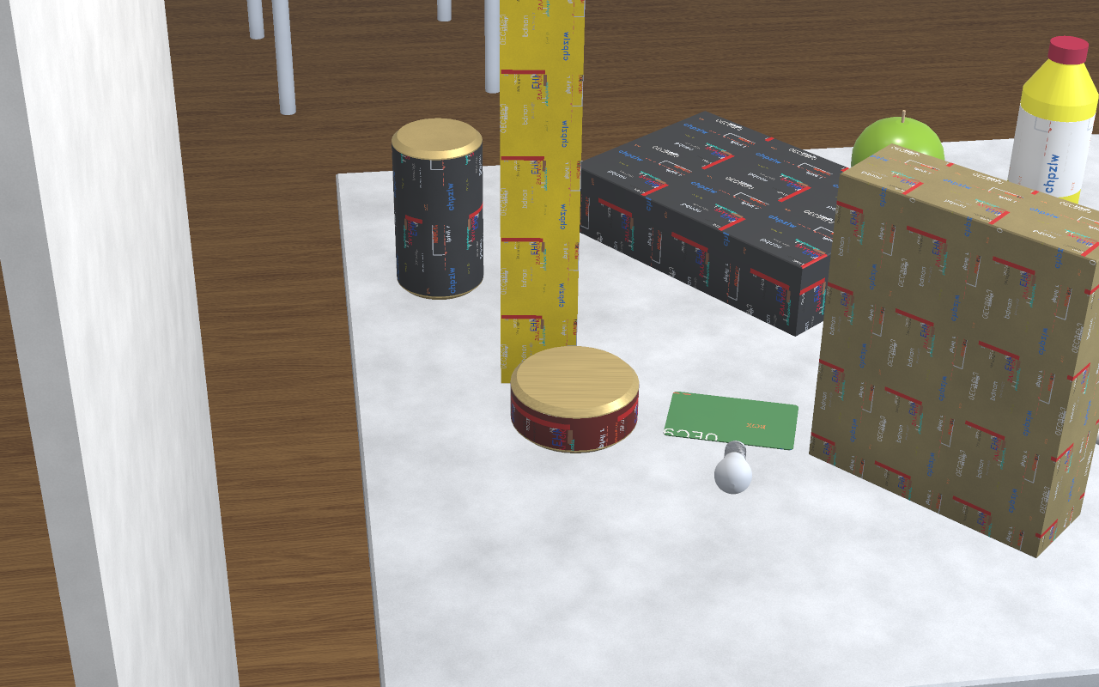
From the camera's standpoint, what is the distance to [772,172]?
4.402 feet

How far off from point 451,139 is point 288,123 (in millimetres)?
1844

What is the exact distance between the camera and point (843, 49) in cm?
335.1

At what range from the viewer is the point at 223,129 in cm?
299.3

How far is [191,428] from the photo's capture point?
1370 mm

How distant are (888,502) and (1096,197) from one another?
19.74 inches

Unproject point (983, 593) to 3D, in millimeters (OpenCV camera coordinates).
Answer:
(253, 146, 994)

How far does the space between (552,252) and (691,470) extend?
170mm

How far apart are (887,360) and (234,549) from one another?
1.133m

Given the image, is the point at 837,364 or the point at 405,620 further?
the point at 837,364

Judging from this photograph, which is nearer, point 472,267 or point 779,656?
point 779,656

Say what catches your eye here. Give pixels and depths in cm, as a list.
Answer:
- bottle [1055,123]: 137.3 cm
- box [720,215]: 127.7 cm

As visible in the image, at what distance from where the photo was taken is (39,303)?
718 millimetres

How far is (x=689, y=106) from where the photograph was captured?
310.5 cm

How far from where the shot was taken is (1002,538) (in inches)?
40.66

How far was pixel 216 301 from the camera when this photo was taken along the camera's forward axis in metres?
2.478

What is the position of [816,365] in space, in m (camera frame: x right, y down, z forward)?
(0.189, 0.015, 1.206)
